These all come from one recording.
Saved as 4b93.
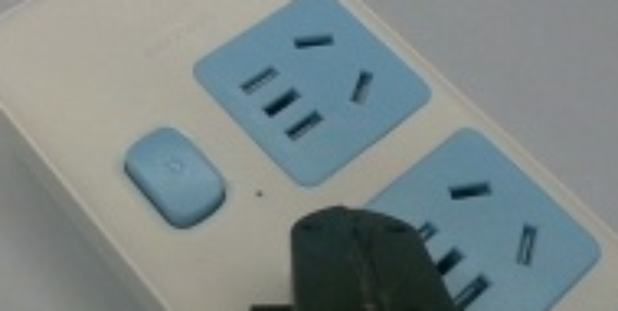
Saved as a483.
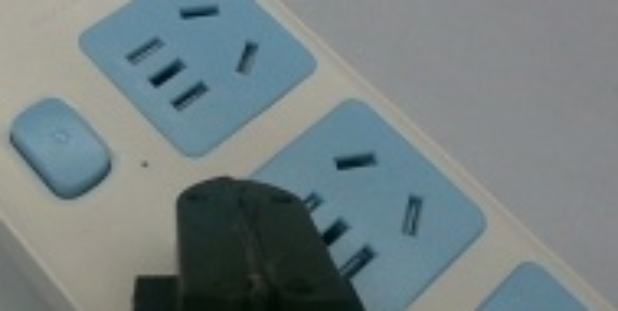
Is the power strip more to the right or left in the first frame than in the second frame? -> Right.
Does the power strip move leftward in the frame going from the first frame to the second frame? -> Yes.
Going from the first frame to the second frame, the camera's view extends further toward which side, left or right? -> Right.
